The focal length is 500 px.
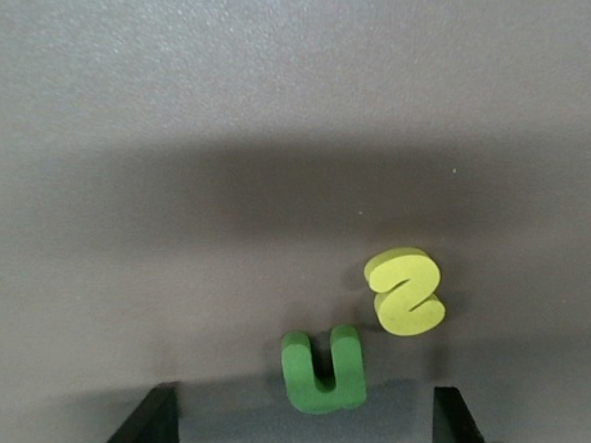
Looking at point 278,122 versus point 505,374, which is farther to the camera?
point 505,374

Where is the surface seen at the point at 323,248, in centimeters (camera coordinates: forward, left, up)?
(14.1, -0.8, -0.8)

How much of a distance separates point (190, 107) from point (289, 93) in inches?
1.01

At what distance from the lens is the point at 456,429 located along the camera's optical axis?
4.84 inches

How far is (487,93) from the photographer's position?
0.130m

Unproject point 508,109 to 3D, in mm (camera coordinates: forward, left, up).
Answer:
(132, -58, 31)

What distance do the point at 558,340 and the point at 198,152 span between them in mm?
123

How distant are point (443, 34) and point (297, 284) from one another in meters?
0.079

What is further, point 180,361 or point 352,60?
point 180,361

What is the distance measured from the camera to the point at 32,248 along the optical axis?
0.458 ft

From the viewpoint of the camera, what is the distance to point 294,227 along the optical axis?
139mm

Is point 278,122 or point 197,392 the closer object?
point 278,122

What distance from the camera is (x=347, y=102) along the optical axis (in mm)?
131

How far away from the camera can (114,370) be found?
0.149 metres

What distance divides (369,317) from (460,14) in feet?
0.288

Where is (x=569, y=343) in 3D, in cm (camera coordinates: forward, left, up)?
(15.0, -8.7, -3.9)

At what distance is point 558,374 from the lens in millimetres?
153

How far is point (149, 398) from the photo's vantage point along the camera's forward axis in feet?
0.487

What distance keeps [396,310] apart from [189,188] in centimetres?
6.6

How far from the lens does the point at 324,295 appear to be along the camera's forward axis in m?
0.145
